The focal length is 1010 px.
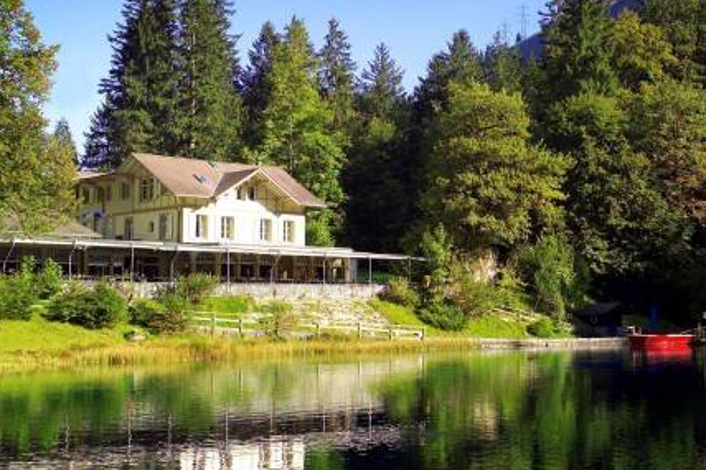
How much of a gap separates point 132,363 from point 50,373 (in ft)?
18.4

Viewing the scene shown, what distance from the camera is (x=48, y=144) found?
4902cm

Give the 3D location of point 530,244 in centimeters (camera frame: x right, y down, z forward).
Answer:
(1385, 77, 7836)

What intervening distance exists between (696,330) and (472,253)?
17.2 metres

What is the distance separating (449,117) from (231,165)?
16943 mm

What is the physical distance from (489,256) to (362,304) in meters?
14.1

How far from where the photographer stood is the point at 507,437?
2640 cm

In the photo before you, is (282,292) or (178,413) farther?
(282,292)

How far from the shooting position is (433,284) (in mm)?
70846

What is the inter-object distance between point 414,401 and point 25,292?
25018 mm

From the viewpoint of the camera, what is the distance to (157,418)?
29532 mm

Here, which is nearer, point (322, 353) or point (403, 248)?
point (322, 353)

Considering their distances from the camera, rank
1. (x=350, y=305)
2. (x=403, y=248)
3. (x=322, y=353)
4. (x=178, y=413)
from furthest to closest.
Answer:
(x=403, y=248) → (x=350, y=305) → (x=322, y=353) → (x=178, y=413)

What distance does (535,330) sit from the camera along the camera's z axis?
233ft

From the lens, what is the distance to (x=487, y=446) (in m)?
25.1

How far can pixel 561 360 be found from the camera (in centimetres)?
5492

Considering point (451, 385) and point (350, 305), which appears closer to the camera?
point (451, 385)

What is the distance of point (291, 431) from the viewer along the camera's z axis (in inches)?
1090

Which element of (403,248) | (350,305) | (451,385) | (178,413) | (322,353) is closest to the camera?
(178,413)

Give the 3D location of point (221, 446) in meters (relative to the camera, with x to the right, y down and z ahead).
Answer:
(-3.25, 5.24, 25.25)

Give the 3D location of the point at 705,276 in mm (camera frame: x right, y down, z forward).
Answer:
(26163, 3067, 74035)

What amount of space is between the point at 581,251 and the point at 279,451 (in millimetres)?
58025

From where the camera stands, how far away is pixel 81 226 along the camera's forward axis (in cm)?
6744
